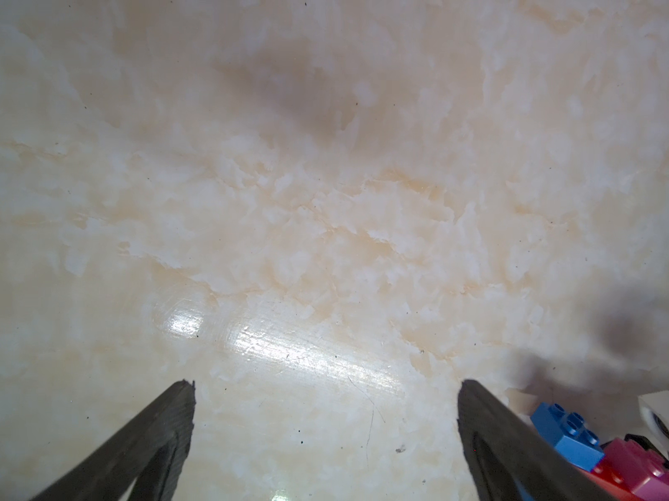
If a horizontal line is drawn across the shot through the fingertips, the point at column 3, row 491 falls below it.
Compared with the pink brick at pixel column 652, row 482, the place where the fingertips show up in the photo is higher.
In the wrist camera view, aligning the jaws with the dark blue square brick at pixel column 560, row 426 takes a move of 19.1 centimeters to the right and 13.5 centimeters down.
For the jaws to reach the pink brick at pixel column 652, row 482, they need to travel 25.5 centimeters to the right, 16.4 centimeters down and 5.1 centimeters forward.
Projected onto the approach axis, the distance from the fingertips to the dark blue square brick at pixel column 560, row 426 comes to 7.5 centimeters.
